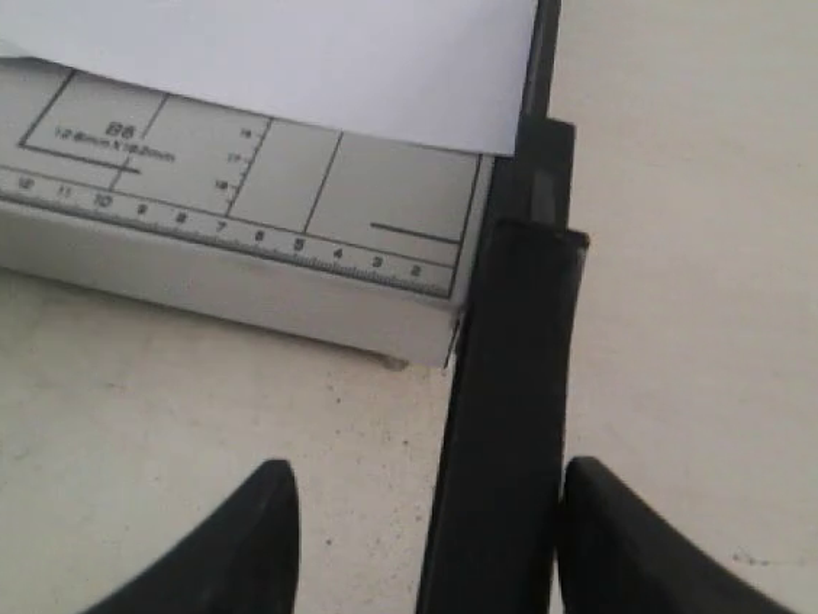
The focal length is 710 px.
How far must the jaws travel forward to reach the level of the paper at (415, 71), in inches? 5 inches from the fingertips.
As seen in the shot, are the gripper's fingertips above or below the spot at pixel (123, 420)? In the shot, the gripper's fingertips are below the spot at pixel (123, 420).
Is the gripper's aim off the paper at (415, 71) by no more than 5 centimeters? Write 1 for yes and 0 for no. 0
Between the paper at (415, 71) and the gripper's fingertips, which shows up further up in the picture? In the picture, the paper at (415, 71) appears further up.
